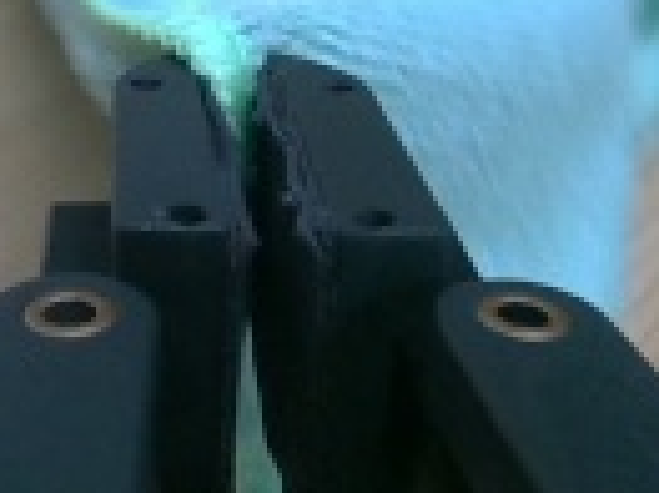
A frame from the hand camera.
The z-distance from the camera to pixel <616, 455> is 68mm.
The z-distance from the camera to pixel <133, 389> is 69mm.
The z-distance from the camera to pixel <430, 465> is 85mm.
